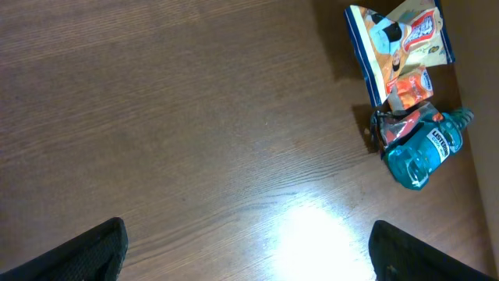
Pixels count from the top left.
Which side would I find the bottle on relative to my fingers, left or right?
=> right
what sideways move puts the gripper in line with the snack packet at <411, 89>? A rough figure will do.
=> right 26 cm
